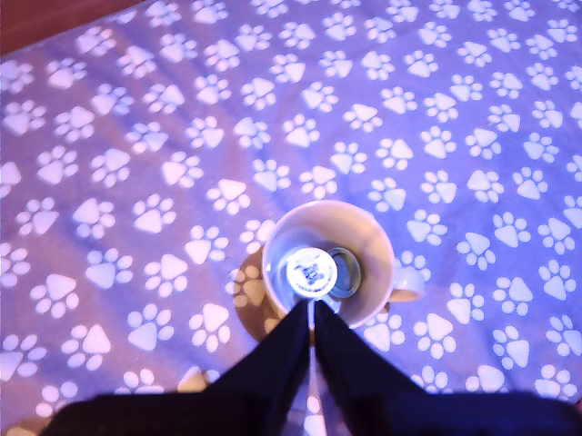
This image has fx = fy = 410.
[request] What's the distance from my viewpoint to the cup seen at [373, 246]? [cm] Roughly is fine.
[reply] About 27 centimetres.
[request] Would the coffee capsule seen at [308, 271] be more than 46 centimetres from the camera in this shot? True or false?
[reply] False.
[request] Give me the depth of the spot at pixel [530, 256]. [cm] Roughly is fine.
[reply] About 35 centimetres.
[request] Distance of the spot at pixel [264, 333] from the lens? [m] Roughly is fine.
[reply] About 0.30 metres.
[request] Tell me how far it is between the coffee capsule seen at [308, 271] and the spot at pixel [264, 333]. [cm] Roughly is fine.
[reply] About 6 centimetres.
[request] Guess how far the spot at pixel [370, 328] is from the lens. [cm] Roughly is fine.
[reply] About 31 centimetres.
